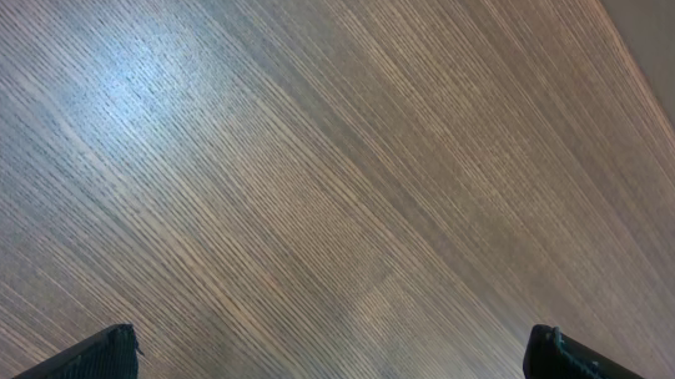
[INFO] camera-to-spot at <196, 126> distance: 0.247 meters
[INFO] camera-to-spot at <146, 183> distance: 0.237 meters
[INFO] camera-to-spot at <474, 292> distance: 0.299 meters
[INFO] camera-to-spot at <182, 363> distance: 0.239 meters
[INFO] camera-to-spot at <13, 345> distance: 0.215 meters
